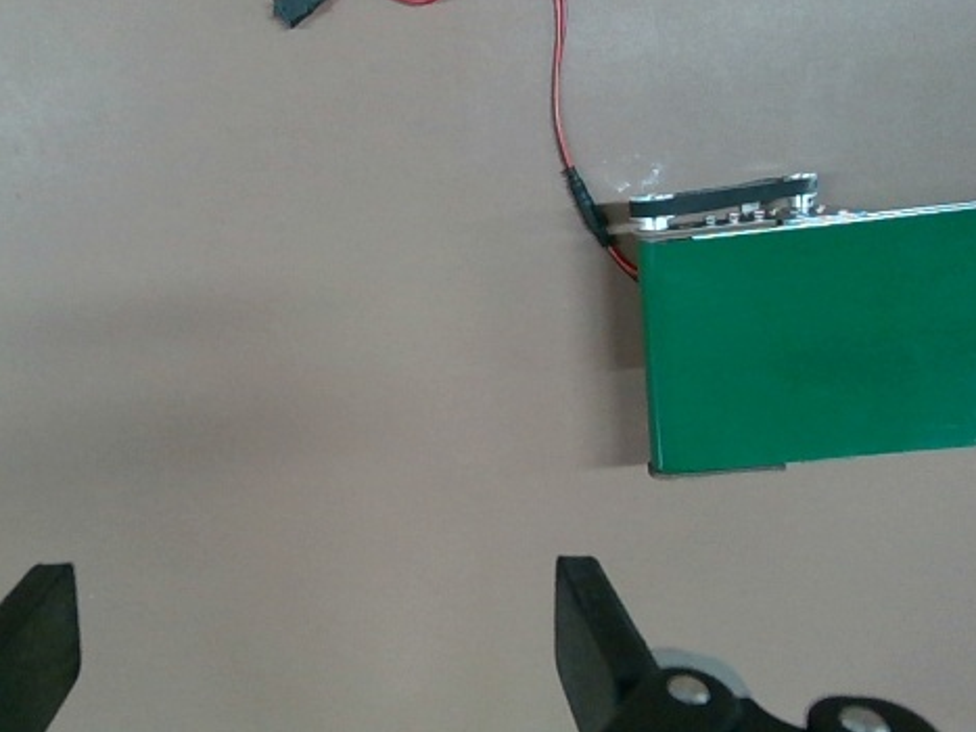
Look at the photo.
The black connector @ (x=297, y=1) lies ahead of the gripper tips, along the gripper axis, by 385 mm.
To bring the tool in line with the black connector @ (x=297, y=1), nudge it left.
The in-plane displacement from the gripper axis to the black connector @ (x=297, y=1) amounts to 39 mm left and 207 mm up.
